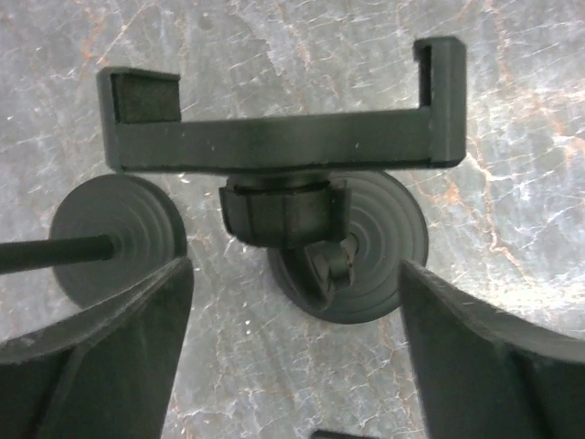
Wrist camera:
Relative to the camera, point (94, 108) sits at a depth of 0.32 m.
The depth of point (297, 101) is 0.29 m.
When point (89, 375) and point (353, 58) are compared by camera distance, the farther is point (353, 58).
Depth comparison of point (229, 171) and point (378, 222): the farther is point (378, 222).
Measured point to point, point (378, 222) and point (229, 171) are 0.20 m apart.
